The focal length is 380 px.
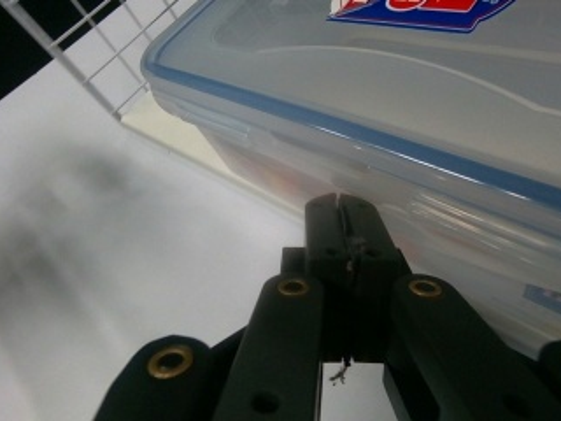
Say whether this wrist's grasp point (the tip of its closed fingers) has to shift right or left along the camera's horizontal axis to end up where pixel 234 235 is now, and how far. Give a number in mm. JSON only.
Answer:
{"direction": "left", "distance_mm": 37}

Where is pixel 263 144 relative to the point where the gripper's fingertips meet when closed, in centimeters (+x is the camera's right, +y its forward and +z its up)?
(-1.9, 0.3, 2.6)

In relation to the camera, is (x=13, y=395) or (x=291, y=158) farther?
(x=13, y=395)

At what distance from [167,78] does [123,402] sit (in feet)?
0.344

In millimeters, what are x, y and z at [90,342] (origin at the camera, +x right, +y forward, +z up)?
(-90, 185, -63)

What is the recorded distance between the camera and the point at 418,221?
92mm

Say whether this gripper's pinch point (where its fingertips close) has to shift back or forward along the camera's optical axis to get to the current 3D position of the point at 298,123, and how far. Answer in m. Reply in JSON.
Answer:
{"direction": "back", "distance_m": 0.020}

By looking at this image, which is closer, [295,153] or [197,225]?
[295,153]

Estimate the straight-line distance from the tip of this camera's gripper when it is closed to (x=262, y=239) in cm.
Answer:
7.5

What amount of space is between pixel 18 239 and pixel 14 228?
13mm

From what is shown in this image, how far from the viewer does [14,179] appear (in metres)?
0.300

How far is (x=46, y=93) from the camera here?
1.226ft

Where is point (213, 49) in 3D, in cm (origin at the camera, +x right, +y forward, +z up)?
(-2.5, 14.1, 5.9)

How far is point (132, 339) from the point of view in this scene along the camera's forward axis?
0.582 ft

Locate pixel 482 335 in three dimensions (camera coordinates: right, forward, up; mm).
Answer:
(32, 59, -20)

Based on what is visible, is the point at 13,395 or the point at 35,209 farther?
the point at 35,209

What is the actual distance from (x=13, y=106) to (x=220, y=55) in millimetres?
352

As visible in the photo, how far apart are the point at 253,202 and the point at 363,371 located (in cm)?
10.0

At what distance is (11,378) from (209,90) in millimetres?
177

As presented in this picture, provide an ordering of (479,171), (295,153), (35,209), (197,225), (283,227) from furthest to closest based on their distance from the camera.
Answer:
(35,209) → (197,225) → (283,227) → (295,153) → (479,171)

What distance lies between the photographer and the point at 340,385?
128 mm

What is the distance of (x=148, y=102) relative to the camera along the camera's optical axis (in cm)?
26.8

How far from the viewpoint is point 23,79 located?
450 mm

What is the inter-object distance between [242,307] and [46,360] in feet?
0.341

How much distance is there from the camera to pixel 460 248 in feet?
0.296

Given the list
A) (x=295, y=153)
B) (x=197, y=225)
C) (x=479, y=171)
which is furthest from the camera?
(x=197, y=225)

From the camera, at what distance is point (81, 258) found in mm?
221
